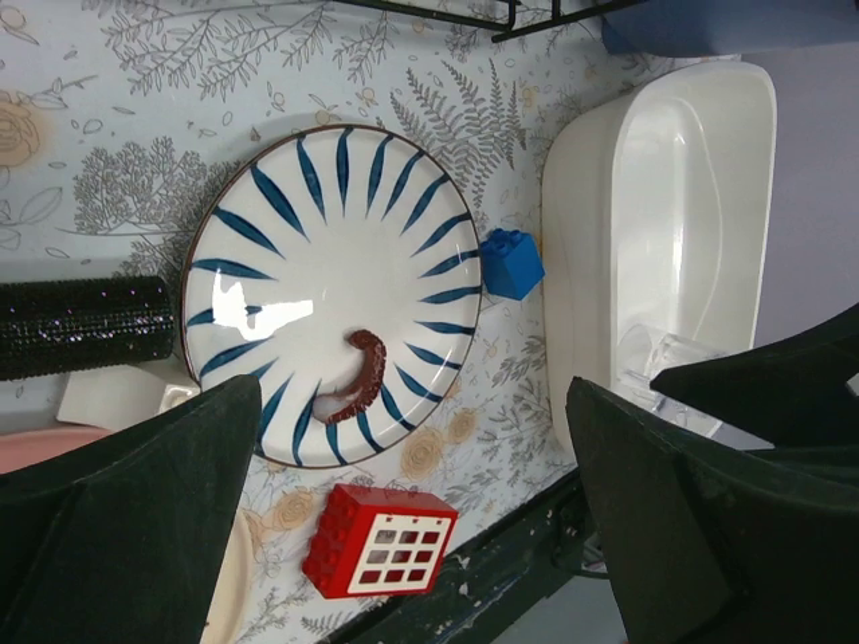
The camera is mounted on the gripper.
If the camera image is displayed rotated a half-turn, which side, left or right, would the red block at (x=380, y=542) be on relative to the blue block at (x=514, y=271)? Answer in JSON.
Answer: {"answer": "right"}
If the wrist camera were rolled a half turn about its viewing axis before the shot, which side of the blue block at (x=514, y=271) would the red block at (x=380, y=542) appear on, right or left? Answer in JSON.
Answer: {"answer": "right"}
